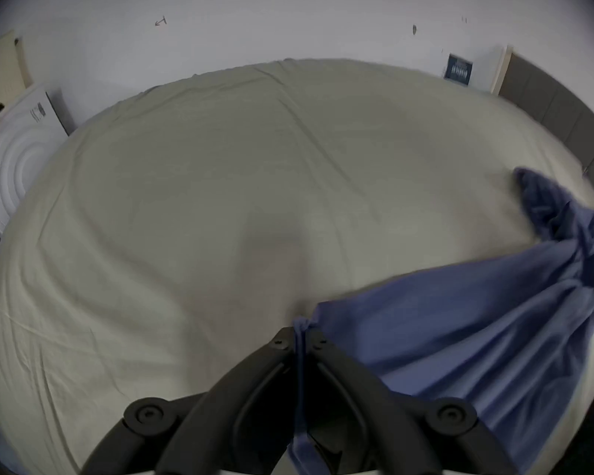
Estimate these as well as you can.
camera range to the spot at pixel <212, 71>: 59 centimeters.
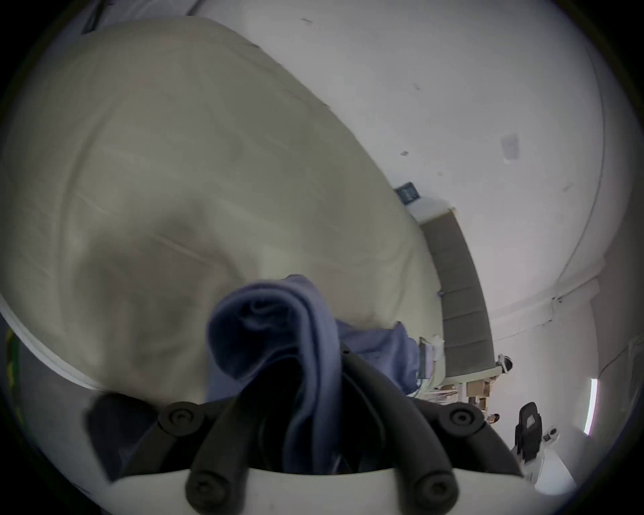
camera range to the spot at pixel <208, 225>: 20 centimeters.
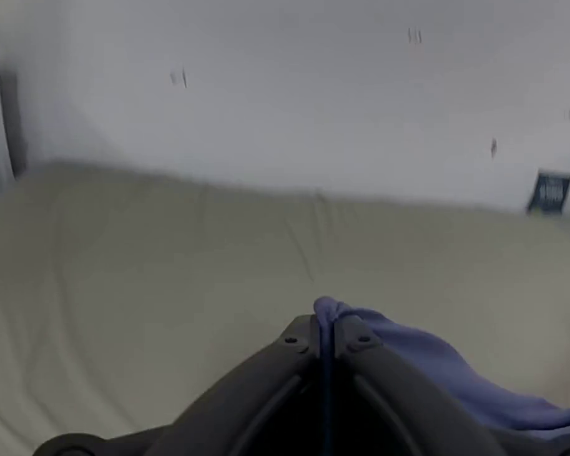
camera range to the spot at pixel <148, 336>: 53 centimeters.
